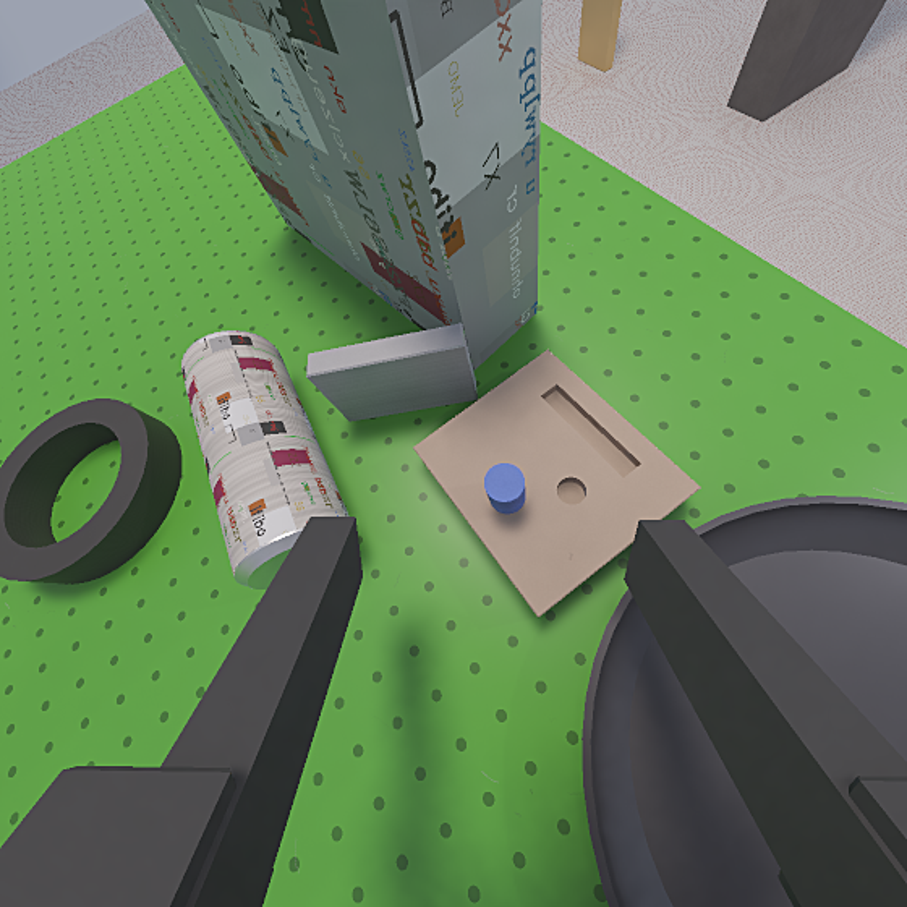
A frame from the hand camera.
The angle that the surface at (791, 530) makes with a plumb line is 52 degrees.
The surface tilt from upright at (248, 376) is 54 degrees.
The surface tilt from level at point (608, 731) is 40 degrees.
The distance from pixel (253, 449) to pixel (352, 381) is 2 inches.
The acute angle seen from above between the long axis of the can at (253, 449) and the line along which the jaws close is 61 degrees.
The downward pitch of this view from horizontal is 65 degrees.
